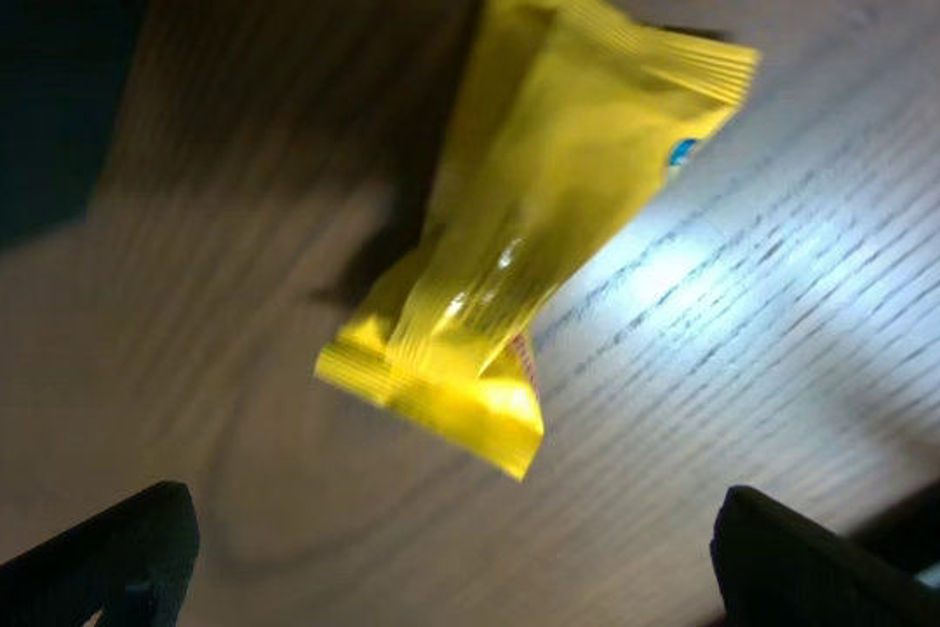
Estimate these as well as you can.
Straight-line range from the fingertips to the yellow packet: 9.7 cm.
